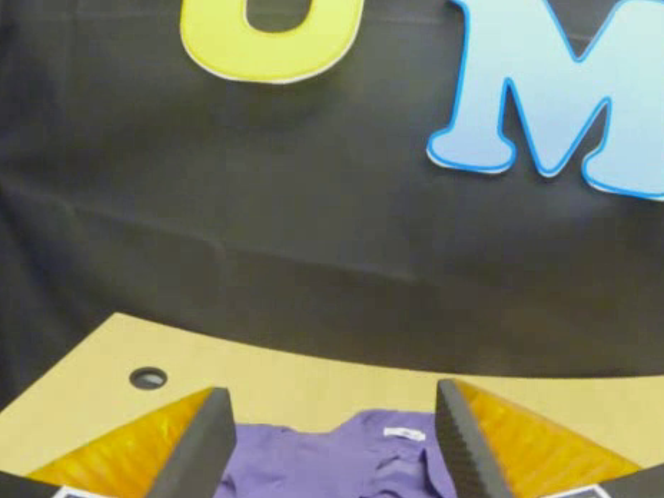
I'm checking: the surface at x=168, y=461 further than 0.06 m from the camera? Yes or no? yes
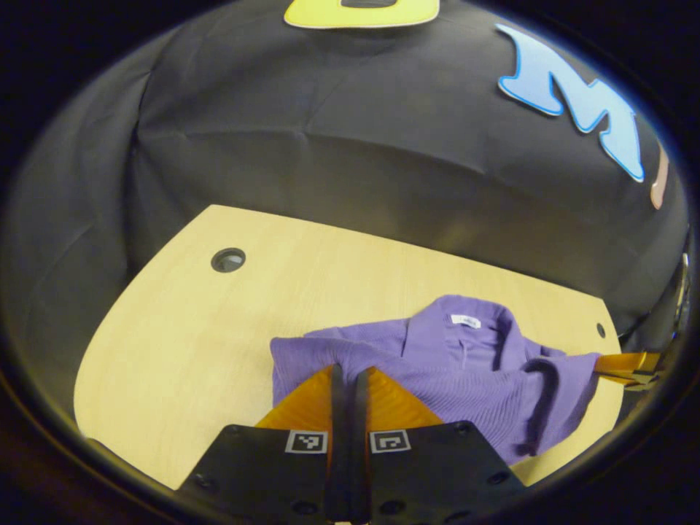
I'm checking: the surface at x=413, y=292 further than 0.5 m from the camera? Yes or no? no
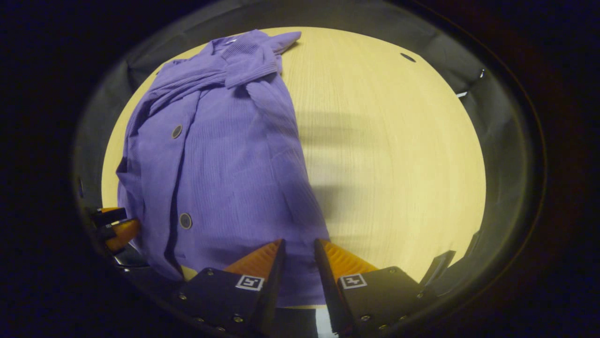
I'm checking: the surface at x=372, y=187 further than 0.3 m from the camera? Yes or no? no
